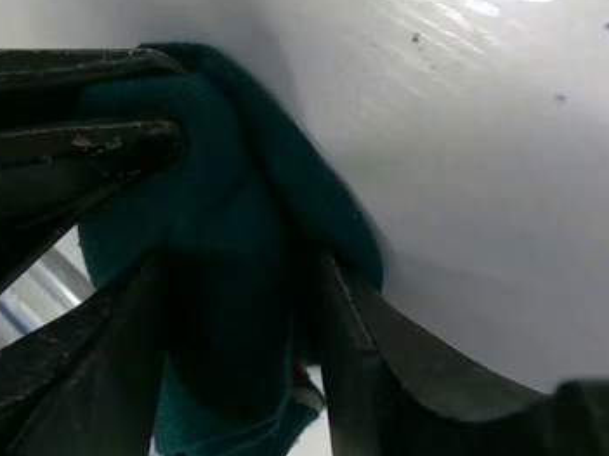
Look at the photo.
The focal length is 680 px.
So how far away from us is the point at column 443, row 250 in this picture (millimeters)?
Somewhere near 131 millimeters.
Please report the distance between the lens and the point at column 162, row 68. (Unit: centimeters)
About 13.1 centimeters.
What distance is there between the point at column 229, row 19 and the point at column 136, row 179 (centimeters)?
Somewhere around 3.7 centimeters.
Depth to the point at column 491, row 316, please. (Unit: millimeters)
I'd estimate 131 millimeters.
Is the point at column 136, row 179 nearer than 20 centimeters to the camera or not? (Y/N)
Y
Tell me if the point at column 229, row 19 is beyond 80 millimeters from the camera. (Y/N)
Y
